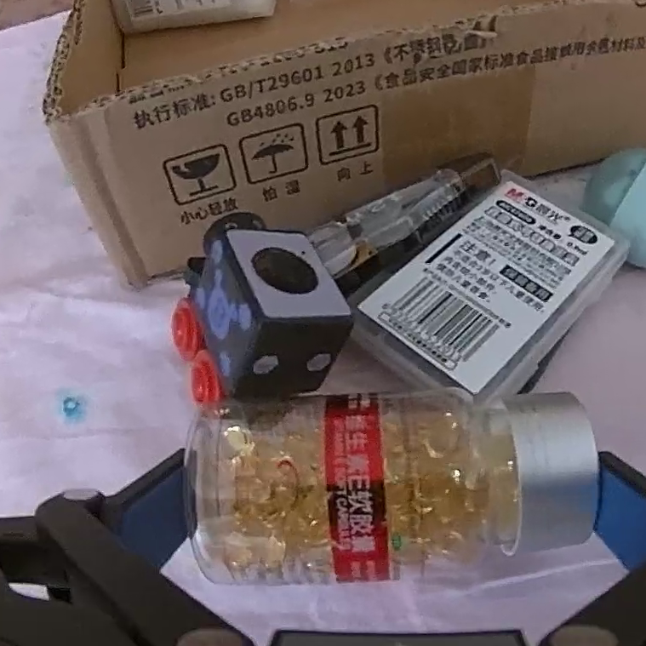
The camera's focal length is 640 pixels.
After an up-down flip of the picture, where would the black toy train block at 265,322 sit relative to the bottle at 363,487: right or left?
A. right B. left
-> B. left
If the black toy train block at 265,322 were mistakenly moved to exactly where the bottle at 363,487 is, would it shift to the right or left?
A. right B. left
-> A. right
